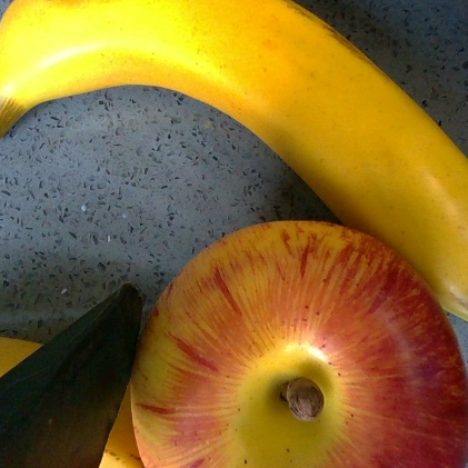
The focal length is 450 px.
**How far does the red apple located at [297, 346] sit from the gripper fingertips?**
Close to 0.8 inches.

